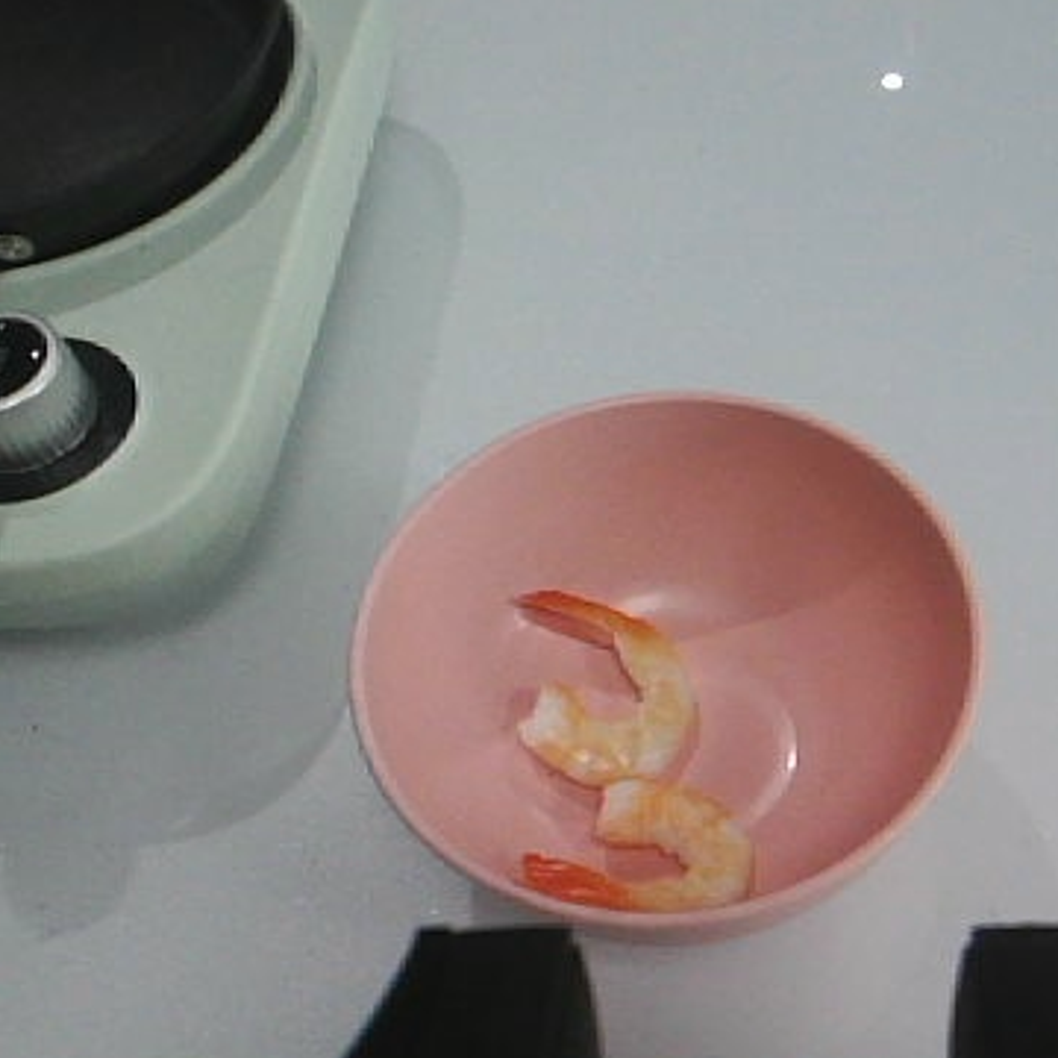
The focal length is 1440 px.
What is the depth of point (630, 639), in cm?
35.9
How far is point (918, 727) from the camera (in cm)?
31.6
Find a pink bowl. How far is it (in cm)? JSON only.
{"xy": [727, 518], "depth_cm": 35.9}
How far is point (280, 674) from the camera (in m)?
0.377
